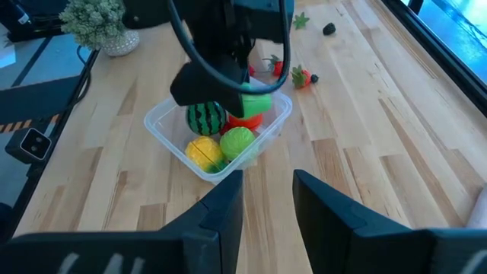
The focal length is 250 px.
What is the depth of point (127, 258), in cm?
3.8
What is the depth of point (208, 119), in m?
0.375
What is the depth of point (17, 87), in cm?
57.8
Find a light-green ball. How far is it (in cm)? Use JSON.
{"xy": [237, 139], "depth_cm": 35.5}
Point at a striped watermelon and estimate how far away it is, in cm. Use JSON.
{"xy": [205, 114], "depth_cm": 37.4}
